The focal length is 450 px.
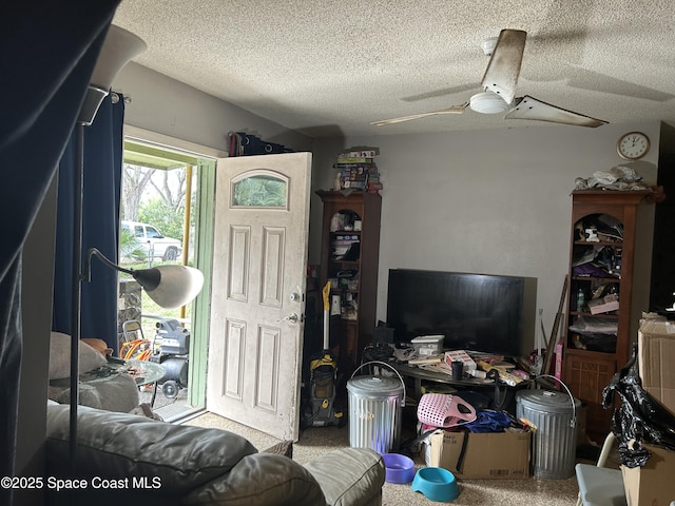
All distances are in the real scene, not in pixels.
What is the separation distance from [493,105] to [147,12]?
1723mm

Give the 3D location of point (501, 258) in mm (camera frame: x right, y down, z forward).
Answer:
(1408, 50, 3889)

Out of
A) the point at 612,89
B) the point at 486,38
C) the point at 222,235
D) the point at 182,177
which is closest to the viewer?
the point at 486,38

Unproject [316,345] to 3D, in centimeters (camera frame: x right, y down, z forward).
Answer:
(-18, 80, 392)

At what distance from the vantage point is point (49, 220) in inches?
36.0

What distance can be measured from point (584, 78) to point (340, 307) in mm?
2458

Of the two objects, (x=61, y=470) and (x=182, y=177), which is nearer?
(x=61, y=470)

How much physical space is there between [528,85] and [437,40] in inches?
37.1

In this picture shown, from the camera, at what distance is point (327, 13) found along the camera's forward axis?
200 cm

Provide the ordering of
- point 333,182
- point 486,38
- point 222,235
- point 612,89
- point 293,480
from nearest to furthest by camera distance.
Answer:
point 293,480 → point 486,38 → point 612,89 → point 222,235 → point 333,182

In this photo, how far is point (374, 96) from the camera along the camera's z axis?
3.18 meters

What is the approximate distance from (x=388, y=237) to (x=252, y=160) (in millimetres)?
1589

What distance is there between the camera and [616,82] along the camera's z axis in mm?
2674

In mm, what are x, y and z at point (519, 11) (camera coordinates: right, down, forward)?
(755, -1004, 1879)

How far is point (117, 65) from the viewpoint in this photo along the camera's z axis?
3.41ft

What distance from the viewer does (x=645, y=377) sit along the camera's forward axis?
4.92ft

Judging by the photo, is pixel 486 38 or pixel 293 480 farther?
pixel 486 38

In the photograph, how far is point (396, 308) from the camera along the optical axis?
13.3 ft

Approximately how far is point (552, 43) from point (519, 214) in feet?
6.09

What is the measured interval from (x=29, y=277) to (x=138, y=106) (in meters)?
2.21

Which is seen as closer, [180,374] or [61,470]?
[61,470]

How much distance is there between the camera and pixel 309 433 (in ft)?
11.0

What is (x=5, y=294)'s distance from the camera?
61cm
